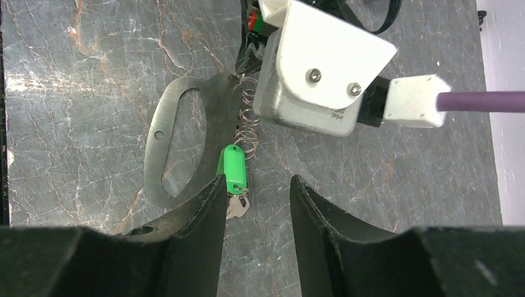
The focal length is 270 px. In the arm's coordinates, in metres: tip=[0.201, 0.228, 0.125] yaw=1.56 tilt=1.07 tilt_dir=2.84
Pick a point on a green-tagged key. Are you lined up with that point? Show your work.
Green-tagged key: pixel (232, 163)
Spot straight below the gripper: (202, 178)
Gap right in the picture ~ 0.023 m
Gap up in the picture ~ 0.014 m
Picture right, in the arm's axes = (cos(yaw), sin(yaw)) = (cos(1.56), sin(1.56)) = (0.011, 1.000)
Picture up, in the arm's axes = (-sin(yaw), cos(yaw)) = (-1.000, 0.011)
Move = gap right * picture right + gap up * picture up = 0.023 * (0.011, 1.000) + 0.014 * (-1.000, 0.011) = (-0.014, 0.023) m
New position = tip + move = (0.201, 0.228) + (-0.014, 0.023) = (0.187, 0.251) m
Length of the move = sqrt((-0.014)**2 + 0.023**2) = 0.027 m
Lined up (within 0.02 m)? 0.027 >= 0.02, so no
